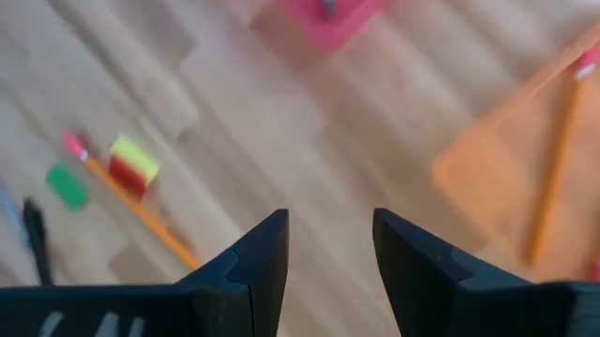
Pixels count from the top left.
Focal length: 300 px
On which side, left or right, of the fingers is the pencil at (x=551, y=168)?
I'm going with right.
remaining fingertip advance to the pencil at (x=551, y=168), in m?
About 0.144 metres.
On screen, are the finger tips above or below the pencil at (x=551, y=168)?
The finger tips appear below the pencil at (x=551, y=168) in the photo.
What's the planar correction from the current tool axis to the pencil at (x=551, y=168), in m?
Shift 0.196 metres to the right and 0.033 metres down.
